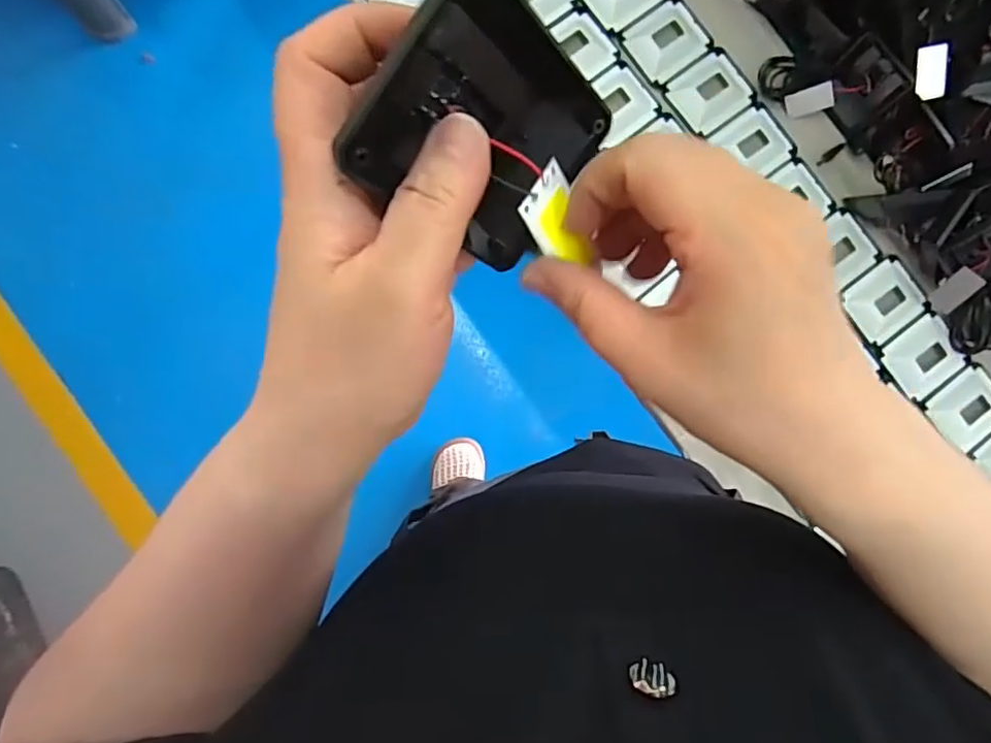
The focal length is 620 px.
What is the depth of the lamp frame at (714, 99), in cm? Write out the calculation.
Opposite edges: (679, 117), (738, 72)
Actual span ~ 7.5 cm
Span in the image = sqrt((738 - 679)**2 + (117 - 72)**2) = 74 px
Depth = focal length * actual span / span in the image = 620 * 7.5 / 74 = 62.8 cm
